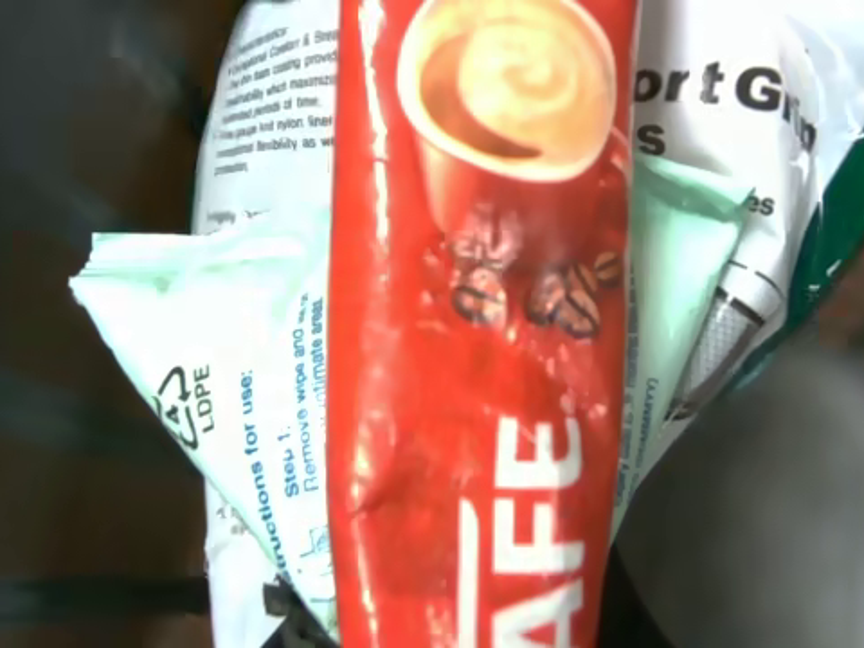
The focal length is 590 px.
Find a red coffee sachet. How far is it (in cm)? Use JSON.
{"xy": [483, 162], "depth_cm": 6.2}
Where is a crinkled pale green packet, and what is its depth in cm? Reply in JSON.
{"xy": [686, 206], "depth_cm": 7.8}
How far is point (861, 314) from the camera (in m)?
0.247
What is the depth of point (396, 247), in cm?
6.2
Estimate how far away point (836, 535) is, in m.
0.254
